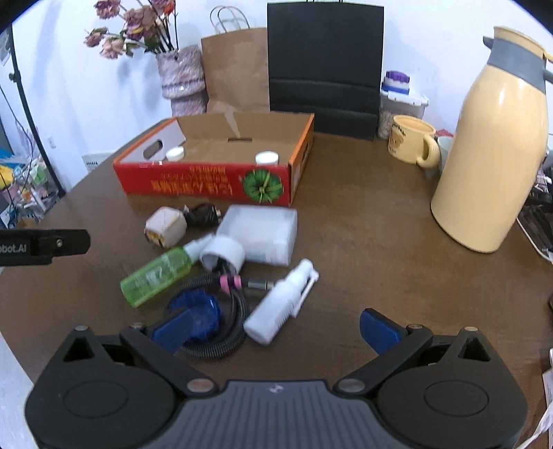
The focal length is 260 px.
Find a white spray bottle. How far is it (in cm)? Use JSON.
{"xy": [279, 308], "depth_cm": 23.4}
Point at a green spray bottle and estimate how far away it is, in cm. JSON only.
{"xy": [158, 272], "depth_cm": 26.2}
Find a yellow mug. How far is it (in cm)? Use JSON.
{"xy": [411, 141], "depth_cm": 42.5}
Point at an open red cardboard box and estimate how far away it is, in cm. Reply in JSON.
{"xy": [207, 182], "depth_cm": 36.2}
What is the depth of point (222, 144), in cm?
53.0
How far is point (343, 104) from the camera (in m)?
0.49
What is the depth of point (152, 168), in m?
0.36
